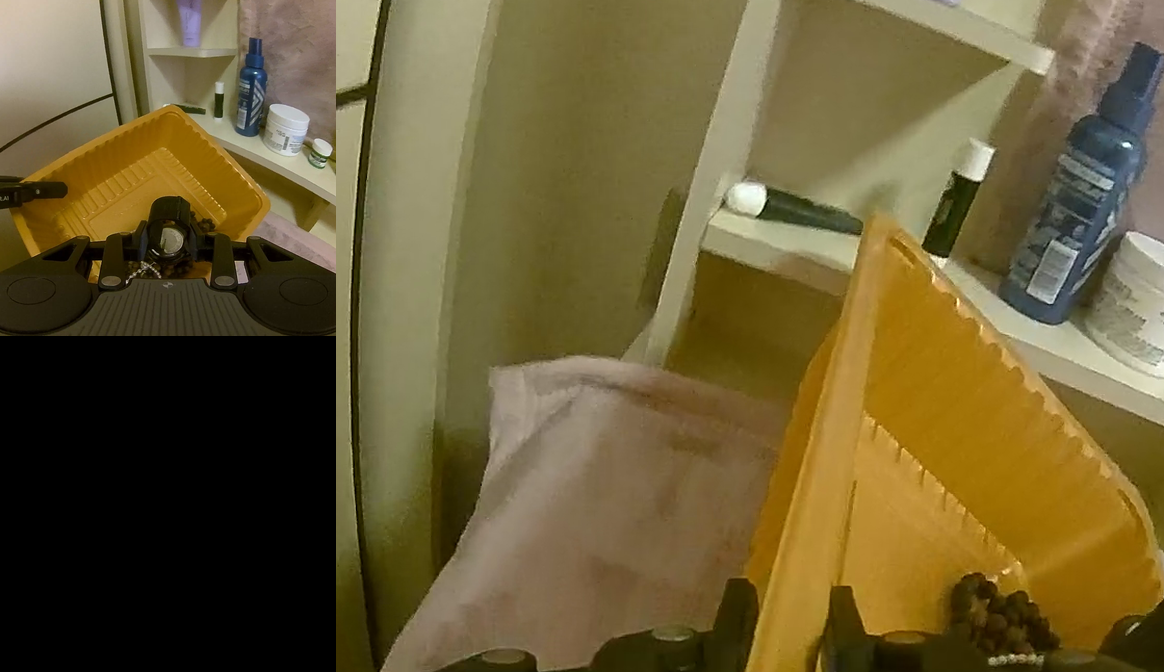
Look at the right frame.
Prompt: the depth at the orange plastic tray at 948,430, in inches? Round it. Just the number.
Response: 13

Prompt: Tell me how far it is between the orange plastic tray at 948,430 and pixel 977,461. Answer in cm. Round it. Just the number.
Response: 2

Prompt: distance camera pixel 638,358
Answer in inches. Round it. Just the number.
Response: 16

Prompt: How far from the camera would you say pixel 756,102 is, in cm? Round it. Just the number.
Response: 36

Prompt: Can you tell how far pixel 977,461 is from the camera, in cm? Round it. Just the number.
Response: 34

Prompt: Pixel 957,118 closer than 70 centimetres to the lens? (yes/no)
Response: Yes

